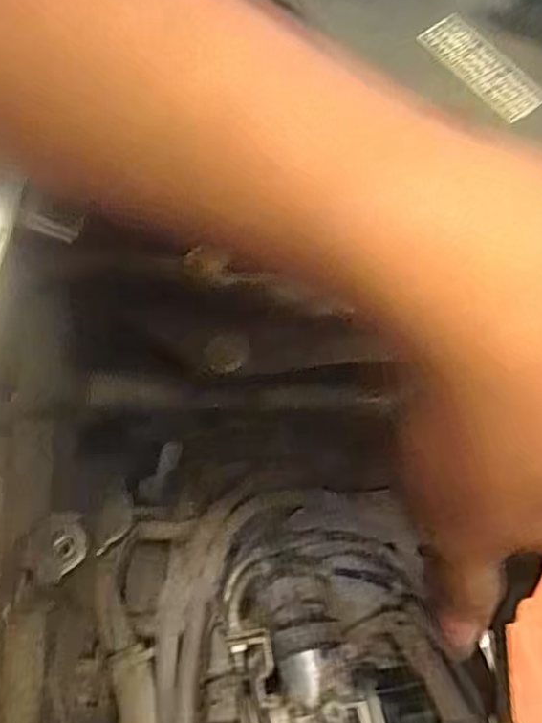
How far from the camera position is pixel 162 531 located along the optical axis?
43.7 centimetres

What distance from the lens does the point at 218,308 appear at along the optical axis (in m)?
0.257

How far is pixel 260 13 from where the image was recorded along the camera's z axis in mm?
151

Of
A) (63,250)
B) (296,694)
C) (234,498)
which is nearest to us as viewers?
(63,250)

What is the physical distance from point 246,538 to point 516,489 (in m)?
0.316

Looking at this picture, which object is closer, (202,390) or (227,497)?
(202,390)

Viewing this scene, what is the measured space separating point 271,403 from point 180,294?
74 mm

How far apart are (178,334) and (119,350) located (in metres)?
0.030

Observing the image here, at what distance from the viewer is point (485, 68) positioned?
24.3 cm

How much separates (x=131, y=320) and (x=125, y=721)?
10.06 inches

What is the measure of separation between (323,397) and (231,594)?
170 millimetres

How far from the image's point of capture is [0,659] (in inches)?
10.94

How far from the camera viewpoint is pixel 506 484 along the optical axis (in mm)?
143

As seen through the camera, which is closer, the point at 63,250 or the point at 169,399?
the point at 63,250

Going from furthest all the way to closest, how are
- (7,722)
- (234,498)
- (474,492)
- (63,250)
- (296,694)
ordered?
(234,498)
(296,694)
(7,722)
(63,250)
(474,492)

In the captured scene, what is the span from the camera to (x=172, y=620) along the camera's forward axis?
40.0 cm

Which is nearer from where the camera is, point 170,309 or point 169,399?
point 170,309

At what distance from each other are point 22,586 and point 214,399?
0.366 ft

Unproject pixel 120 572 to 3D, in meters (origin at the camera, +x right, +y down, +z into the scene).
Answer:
(-0.112, 0.153, 0.468)

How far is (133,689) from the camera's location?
39.1cm

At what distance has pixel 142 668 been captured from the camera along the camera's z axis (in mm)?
396

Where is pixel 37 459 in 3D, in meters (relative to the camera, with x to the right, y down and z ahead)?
(-0.104, 0.043, 0.274)

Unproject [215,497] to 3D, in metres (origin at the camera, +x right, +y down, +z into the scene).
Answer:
(-0.041, 0.096, 0.453)
